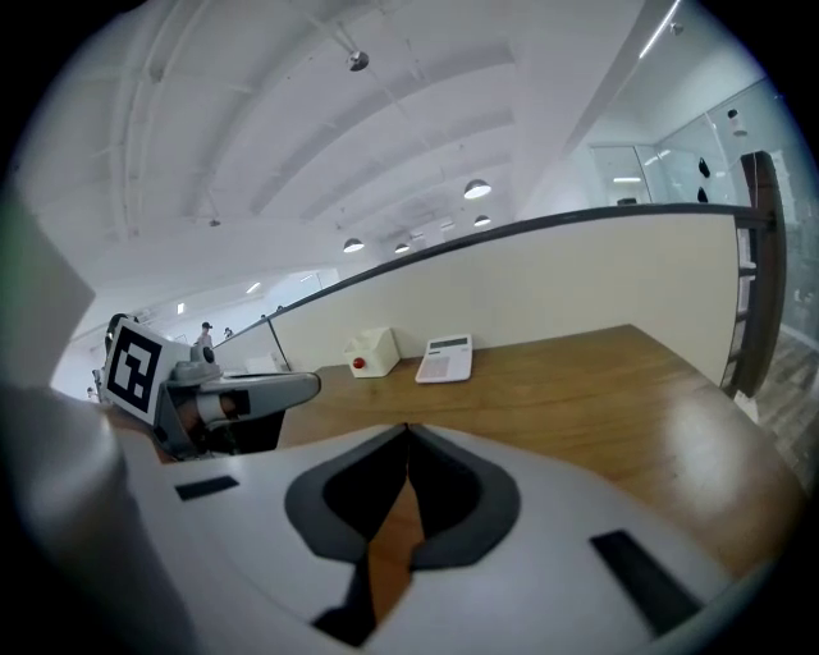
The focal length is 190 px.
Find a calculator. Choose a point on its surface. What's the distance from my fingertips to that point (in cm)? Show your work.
Where the fingertips would meet: at (399, 417), depth ≈ 10.7 cm
Calculator: at (445, 358), depth ≈ 43.6 cm
Forward = object depth - fingertip depth = 43.6 - 10.7 = 32.9 cm
Right of the fingertips ≈ 8.6 cm
Down from the fingertips ≈ 2.1 cm
Total distance = √(forward² + right² + down²) = √(32.9² + 8.6² + 2.1²) = 34.1 cm
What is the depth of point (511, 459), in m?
0.063
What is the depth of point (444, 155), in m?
3.035
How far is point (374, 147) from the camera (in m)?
2.720
